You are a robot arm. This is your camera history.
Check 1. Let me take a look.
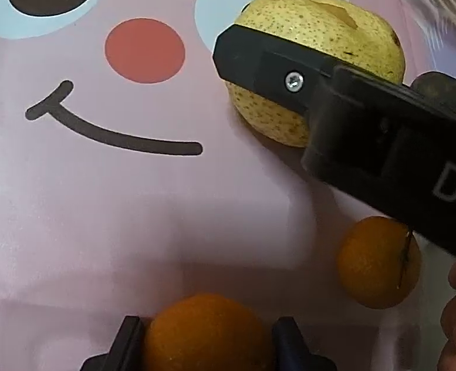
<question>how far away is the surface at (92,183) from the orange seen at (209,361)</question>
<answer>7.2cm</answer>
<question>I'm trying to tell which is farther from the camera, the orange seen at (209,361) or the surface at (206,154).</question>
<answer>the surface at (206,154)</answer>
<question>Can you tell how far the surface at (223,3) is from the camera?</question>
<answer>16.1cm</answer>
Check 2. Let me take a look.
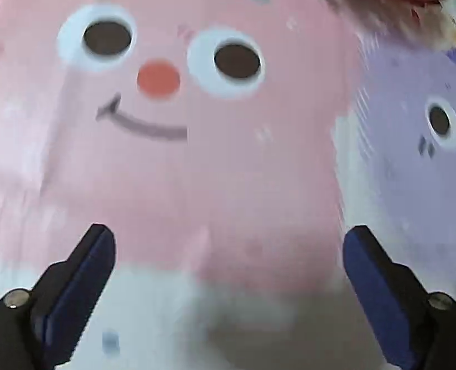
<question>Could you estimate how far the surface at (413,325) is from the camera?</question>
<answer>7.0cm</answer>
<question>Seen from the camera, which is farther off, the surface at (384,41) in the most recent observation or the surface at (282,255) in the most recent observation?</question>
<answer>the surface at (384,41) in the most recent observation</answer>
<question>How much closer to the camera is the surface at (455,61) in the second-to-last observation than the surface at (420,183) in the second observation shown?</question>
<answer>5.7cm</answer>
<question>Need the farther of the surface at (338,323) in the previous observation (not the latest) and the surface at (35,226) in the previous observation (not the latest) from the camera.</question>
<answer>the surface at (338,323) in the previous observation (not the latest)</answer>
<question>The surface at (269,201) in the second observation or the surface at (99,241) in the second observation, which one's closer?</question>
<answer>the surface at (99,241) in the second observation</answer>
